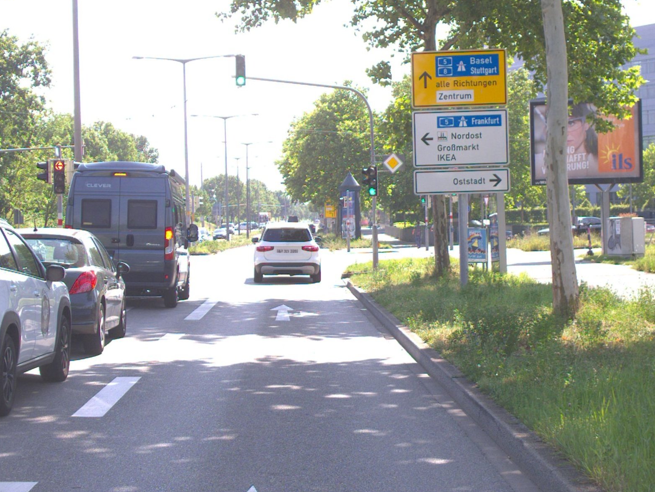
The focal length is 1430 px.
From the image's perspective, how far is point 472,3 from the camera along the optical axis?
35455 mm

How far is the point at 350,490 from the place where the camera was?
8.31 meters

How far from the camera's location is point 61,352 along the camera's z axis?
13.3 m

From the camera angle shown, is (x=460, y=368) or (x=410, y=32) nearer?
(x=460, y=368)

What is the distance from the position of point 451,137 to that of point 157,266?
23.0ft

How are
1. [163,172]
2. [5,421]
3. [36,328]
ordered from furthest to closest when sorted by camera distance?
[163,172]
[36,328]
[5,421]

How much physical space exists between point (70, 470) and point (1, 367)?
7.56ft

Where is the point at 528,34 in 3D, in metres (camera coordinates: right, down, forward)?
(4.33, -4.53, 30.92)

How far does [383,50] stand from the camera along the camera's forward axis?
111ft

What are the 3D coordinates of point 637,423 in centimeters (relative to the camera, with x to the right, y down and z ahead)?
(188, 107, 872)

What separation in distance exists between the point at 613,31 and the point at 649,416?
67.2ft

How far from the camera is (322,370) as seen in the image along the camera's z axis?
50.3 feet

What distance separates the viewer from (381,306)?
26.4 m

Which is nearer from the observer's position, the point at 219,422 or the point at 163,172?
the point at 219,422

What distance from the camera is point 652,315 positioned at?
20.0 metres

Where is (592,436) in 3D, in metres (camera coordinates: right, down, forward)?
(1.52, 1.08, 8.21)

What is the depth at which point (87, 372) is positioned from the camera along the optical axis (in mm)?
14623

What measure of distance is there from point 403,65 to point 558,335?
1933 centimetres

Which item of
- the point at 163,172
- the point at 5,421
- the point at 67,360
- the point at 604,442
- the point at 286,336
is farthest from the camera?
the point at 163,172

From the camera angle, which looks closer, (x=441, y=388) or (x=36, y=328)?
(x=36, y=328)

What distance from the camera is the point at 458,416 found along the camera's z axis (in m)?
11.6

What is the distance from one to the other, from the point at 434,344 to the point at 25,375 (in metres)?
6.56

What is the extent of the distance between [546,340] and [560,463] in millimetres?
6715
